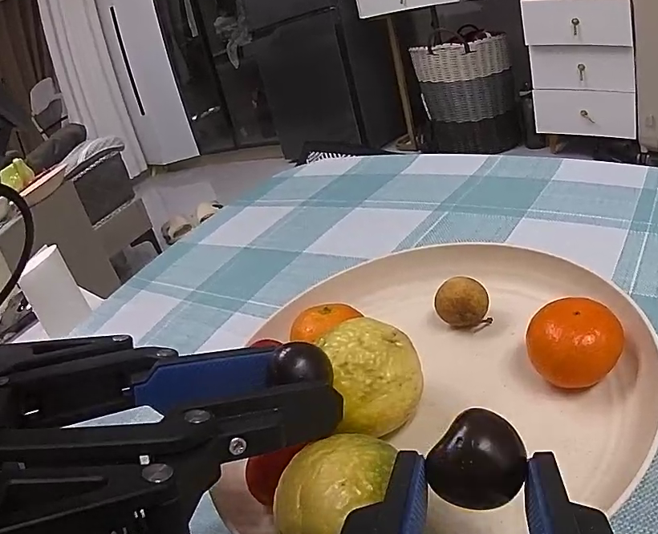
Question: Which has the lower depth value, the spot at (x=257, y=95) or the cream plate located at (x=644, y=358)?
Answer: Going with the cream plate located at (x=644, y=358).

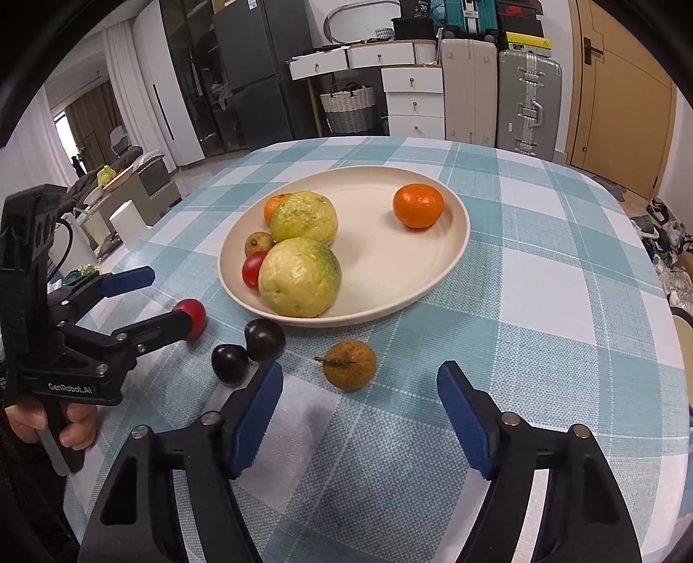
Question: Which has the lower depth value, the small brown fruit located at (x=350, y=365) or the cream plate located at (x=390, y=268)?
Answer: Going with the small brown fruit.

